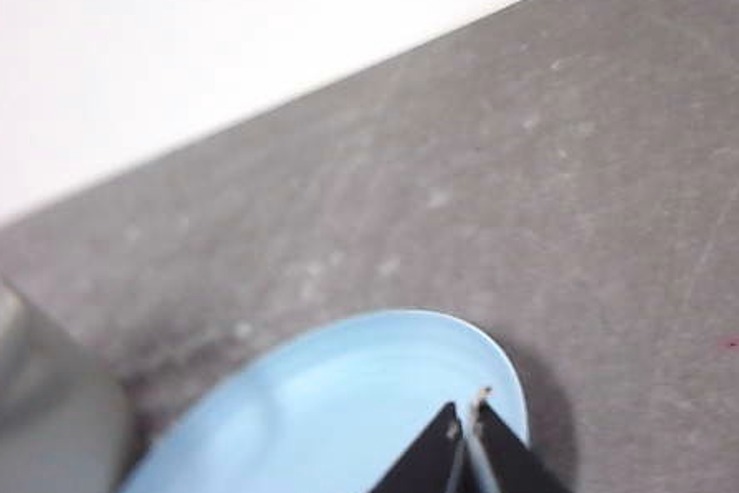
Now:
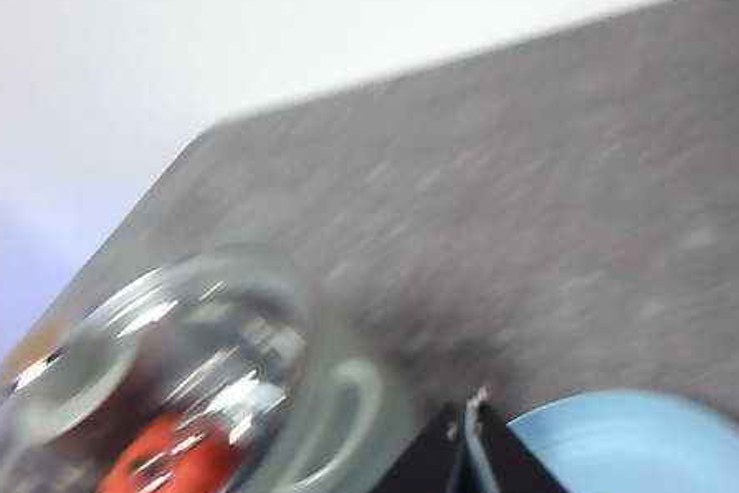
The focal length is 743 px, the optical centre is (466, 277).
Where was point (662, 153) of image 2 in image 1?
[406, 149]
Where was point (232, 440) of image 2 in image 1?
out of view
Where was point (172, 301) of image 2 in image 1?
out of view
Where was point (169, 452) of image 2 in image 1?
out of view
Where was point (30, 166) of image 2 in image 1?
out of view
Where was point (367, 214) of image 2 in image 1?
[120, 265]
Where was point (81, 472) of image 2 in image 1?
out of view
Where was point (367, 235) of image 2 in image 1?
[117, 282]
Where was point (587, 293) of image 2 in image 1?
[330, 270]
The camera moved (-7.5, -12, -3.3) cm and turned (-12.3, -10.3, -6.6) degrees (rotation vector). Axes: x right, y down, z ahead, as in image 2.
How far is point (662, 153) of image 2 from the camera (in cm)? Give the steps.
In image 1: (406, 149)
Lens distortion: small
With the camera's turn undone = (406, 149) rotated by (12.3, 10.3, 6.6) degrees = (566, -24)
Parallax in y = -24 - 153 = -177 px
Pixels from centre = -24 - 277 = -301 px
Depth = (focal length * move down - pixels from centre * move ahead) / parallax = (743 * (-12) - (-301) * (-3.3)) / (-177) = (-8916 - 993.3) / (-177) = -9909.3 / (-177) = 56.0 cm
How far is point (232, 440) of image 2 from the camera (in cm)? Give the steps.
In image 1: out of view, so can't triangulate
Depth by eye ≈ 43.7 cm
